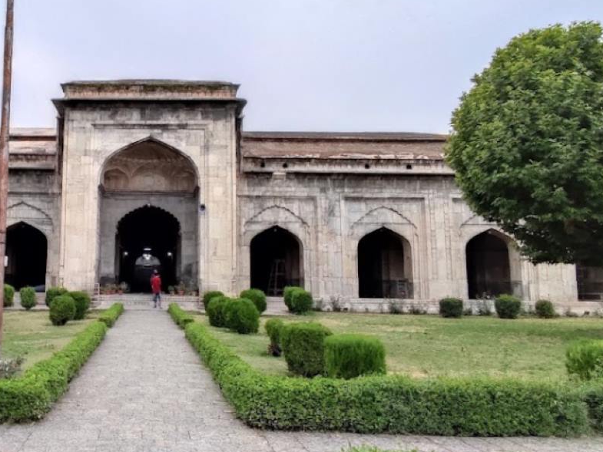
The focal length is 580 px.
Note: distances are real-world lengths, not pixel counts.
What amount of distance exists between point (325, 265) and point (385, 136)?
9.62 m

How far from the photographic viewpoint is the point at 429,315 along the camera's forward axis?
21.3 m

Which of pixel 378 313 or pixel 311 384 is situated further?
pixel 378 313

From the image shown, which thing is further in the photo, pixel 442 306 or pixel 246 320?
pixel 442 306

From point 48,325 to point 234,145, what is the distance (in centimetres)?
1111

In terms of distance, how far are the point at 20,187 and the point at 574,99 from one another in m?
20.4

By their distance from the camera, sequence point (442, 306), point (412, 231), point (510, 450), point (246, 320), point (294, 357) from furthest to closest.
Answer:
point (412, 231) → point (442, 306) → point (246, 320) → point (294, 357) → point (510, 450)

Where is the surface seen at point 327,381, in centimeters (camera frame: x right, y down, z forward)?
(26, 154, 568)

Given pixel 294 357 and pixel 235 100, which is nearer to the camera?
pixel 294 357

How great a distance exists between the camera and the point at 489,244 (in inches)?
1123

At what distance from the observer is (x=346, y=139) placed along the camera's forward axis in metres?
29.2

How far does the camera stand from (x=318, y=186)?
80.1ft

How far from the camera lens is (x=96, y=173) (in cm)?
2248

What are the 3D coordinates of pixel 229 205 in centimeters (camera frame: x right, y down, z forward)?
(-283, -81, 2273)

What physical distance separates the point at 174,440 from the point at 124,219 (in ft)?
74.1

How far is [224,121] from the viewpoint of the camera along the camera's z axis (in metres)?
23.2

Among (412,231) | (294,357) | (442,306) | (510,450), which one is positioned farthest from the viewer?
(412,231)

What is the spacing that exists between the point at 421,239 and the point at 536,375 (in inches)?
657

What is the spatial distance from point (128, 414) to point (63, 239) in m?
17.1

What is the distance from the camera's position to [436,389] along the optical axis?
5.57m

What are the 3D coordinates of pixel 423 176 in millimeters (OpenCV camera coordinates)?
(5294, -2164, 24848)

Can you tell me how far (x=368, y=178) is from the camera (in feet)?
81.1

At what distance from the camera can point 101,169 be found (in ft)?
74.4
